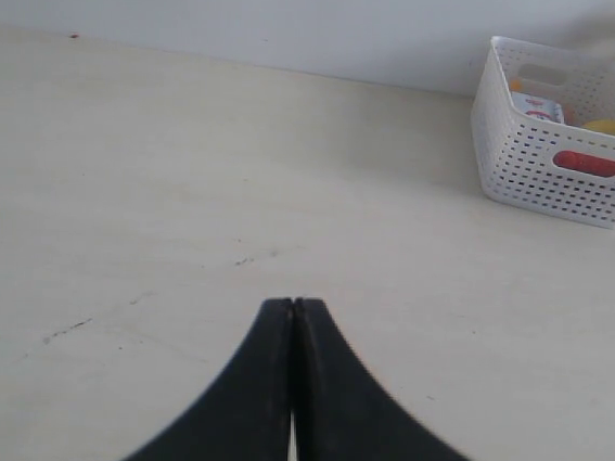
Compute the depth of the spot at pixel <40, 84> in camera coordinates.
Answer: The spot at pixel <40, 84> sits 0.536 m from the camera.
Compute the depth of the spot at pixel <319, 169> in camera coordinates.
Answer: The spot at pixel <319, 169> sits 0.495 m from the camera.
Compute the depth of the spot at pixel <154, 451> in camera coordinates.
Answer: The spot at pixel <154, 451> sits 0.064 m from the camera.
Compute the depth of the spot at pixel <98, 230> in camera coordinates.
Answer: The spot at pixel <98, 230> sits 0.384 m from the camera.
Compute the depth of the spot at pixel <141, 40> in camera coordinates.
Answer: The spot at pixel <141, 40> sits 0.638 m from the camera.
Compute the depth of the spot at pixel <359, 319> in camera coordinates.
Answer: The spot at pixel <359, 319> sits 0.359 m from the camera.
